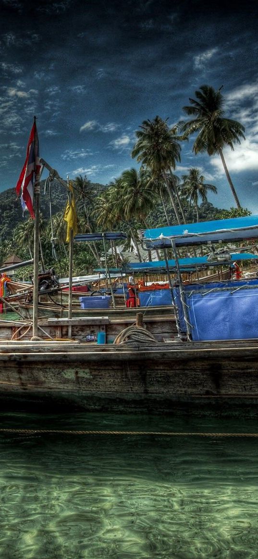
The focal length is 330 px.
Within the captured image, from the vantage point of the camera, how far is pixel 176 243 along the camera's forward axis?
23.3 feet

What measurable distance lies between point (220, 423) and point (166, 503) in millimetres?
1931

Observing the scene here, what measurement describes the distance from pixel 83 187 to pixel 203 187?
18.9 m

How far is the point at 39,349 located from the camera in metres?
5.86

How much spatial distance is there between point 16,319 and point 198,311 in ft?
52.9

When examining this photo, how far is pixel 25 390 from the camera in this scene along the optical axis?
5.88 m

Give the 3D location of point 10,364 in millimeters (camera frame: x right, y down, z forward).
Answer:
(-2094, 1501, 5832)

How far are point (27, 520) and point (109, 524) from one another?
2.70 ft

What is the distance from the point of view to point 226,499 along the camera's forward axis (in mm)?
3461

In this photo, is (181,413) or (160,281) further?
(160,281)

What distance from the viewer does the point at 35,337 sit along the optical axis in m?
6.76

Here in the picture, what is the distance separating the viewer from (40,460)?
4367 millimetres

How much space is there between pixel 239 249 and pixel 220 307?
6596 mm

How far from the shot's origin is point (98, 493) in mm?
3670

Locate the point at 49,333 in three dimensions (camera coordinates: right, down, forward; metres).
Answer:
(-2.17, 1.46, 8.99)

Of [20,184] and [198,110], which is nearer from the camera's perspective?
[20,184]

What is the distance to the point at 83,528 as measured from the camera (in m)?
3.14

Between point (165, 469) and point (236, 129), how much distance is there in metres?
29.1

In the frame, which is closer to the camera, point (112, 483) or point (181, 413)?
point (112, 483)

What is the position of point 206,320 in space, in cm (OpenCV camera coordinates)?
(133, 70, 569)

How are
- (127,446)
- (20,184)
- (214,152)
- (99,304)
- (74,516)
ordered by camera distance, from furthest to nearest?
(214,152), (99,304), (20,184), (127,446), (74,516)

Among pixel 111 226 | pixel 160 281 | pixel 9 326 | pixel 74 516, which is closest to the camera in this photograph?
pixel 74 516

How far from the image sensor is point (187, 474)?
394 cm
